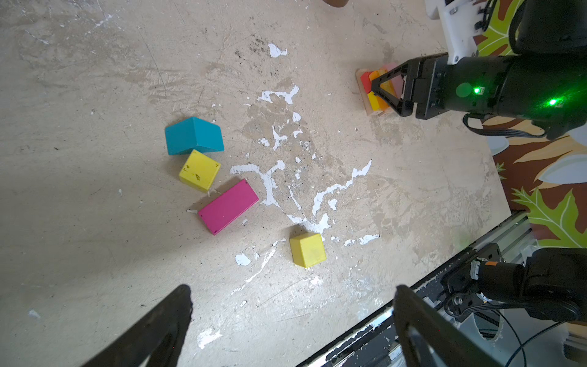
- Suppose someone stood far beyond both objects, looking straight back toward the camera. Which would be farther from them, the yellow block @ <198, 172> or the red block @ <365, 80>?
- the yellow block
- If the red block @ <365, 80> slid into the yellow block @ <198, 172>, which way would the yellow block @ <198, 172> get knocked from the camera's view, right or left?
- left
- Moving from the yellow block @ <198, 172> to the red block @ <365, 80>, does the horizontal pixel coordinate increase?
- yes
- If a flash went off at the camera, which object would its light reach last, the yellow block @ <198, 172> or the red block @ <365, 80>?
- the red block
